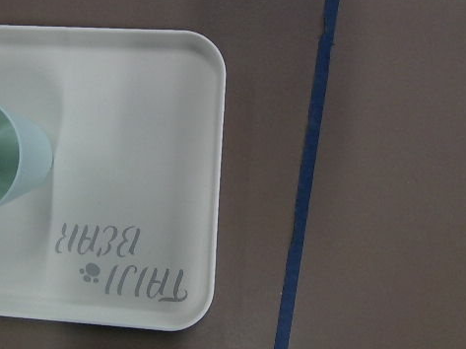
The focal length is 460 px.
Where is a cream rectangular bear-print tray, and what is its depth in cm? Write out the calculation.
Pixel: (109, 244)
Edge pixels: (33, 318), (42, 27)
Apparent span = √((42 - 33)² + (318 - 27)²) = 291 px
True span ≈ 22.5 cm
Distance from the camera = focal length · true span / apparent span = 460 · 22.5 / 291 = 35.6 cm
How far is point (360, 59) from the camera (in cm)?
33.8
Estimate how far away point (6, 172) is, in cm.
35.8
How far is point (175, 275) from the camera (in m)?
0.348
